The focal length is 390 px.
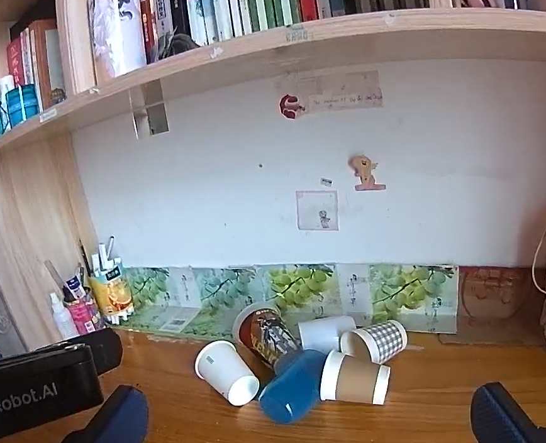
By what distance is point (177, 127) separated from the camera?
71.3 cm

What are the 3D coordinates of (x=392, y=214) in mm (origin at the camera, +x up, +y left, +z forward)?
(14, -196, 617)

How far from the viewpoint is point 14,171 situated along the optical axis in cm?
67.2

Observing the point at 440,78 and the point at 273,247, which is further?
the point at 273,247

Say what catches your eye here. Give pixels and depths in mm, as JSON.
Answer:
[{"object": "white cup", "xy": [227, 372], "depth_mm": 519}, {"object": "bookshelf", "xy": [306, 26], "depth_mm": 288}]

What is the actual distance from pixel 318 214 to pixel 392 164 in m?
0.154

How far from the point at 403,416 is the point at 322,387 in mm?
116

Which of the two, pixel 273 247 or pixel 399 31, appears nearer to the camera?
pixel 399 31

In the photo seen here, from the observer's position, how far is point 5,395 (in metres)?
0.082

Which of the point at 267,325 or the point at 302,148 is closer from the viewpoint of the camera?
the point at 267,325

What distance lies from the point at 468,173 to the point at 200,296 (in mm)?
586

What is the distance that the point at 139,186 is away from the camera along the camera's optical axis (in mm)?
789

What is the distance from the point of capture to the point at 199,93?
2.201ft

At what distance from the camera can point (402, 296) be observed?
2.140 ft

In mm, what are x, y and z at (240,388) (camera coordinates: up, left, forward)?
(-233, 49, 508)

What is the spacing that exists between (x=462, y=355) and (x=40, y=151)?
35.91 inches

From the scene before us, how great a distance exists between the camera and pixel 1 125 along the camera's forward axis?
0.596 m

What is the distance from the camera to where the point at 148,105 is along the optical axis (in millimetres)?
707
